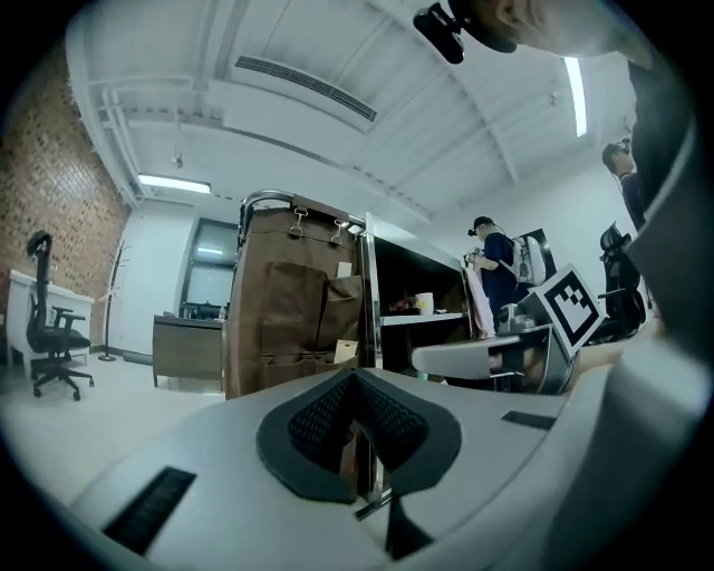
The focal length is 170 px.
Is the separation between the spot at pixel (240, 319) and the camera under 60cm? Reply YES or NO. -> YES
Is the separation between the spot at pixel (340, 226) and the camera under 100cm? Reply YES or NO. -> YES
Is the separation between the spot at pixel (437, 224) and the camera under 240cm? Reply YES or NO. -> NO
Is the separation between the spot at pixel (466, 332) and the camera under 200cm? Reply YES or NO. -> YES
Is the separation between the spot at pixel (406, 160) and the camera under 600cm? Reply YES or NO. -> YES
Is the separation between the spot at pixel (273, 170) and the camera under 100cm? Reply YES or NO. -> NO
